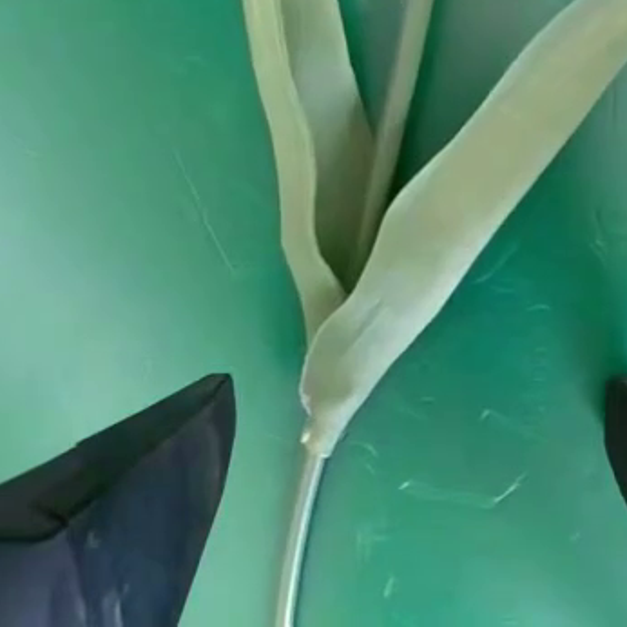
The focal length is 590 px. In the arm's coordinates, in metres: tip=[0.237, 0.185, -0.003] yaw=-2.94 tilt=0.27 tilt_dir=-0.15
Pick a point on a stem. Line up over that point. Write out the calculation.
Stem: at (296, 540)
Spot straight below the gripper: (425, 396)
Error right in the picture: about -0.027 m
Error up in the picture: about -0.036 m
Picture right, in the arm's axes = (cos(yaw), sin(yaw)) = (cos(-2.94), sin(-2.94)) = (-0.980, -0.200)
Picture up, in the arm's axes = (-sin(yaw), cos(yaw)) = (0.200, -0.980)
Move = error right * picture right + error up * picture up = -0.027 * (-0.980, -0.200) + (-0.036) * (0.200, -0.980) = (0.019, 0.041) m
New position = tip + move = (0.237, 0.185) + (0.019, 0.041) = (0.256, 0.226) m
Distance to move = sqrt(0.019^2 + 0.041^2) = 0.045 m
Lined up before the move (within 0.02 m)? 0.045 >= 0.02, so no
